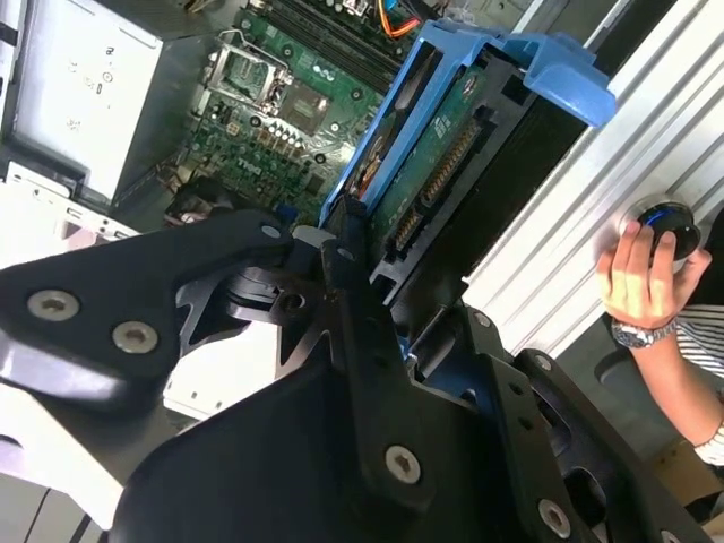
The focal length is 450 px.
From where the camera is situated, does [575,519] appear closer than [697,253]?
Yes

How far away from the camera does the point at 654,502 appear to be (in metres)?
0.08

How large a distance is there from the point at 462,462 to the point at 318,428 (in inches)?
1.02

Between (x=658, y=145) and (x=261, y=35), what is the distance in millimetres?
421

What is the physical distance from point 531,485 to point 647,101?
0.51 m

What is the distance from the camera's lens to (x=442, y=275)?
128 millimetres

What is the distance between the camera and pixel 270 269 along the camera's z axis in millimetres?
107

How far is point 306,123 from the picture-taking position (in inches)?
17.79

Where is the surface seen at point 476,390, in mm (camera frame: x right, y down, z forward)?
(26, 27, 99)

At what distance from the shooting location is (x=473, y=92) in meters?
0.12

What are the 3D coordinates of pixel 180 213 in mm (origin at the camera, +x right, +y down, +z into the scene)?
(-152, -48, 380)

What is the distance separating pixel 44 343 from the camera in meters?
0.06

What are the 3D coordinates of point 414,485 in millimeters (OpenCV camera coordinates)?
(8, 30, 62)

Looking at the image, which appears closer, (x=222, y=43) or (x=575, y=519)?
(x=575, y=519)

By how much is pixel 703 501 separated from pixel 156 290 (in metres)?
2.45

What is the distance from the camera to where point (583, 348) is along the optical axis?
5.569 ft

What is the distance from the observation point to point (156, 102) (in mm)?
334

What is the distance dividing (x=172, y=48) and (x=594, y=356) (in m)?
1.82

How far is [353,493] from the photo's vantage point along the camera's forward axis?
2.38 inches

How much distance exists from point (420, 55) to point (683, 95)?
0.41 meters

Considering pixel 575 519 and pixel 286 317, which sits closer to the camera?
pixel 575 519

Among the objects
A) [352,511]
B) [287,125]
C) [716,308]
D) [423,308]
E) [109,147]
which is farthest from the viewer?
[716,308]

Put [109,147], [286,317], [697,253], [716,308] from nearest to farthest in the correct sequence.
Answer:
1. [286,317]
2. [109,147]
3. [697,253]
4. [716,308]
